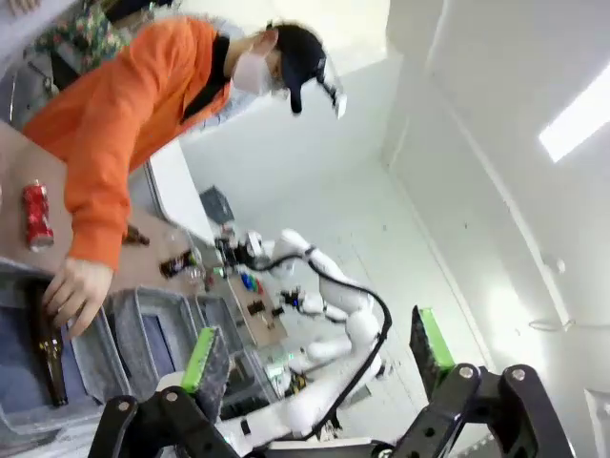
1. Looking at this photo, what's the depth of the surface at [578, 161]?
50.0 inches
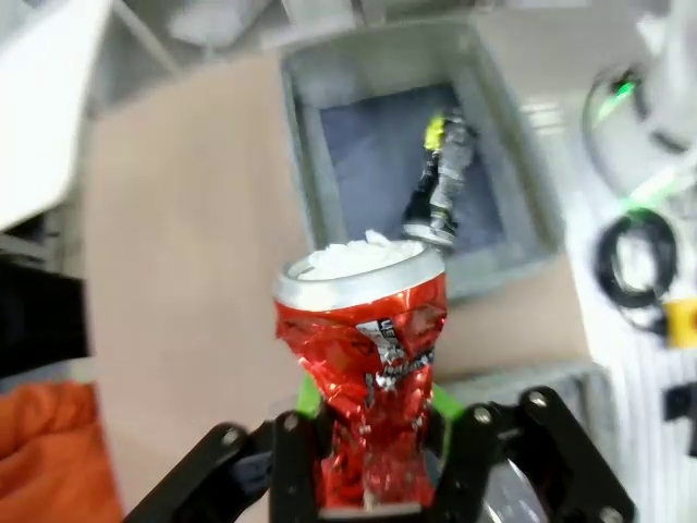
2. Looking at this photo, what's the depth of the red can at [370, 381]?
4.3 inches
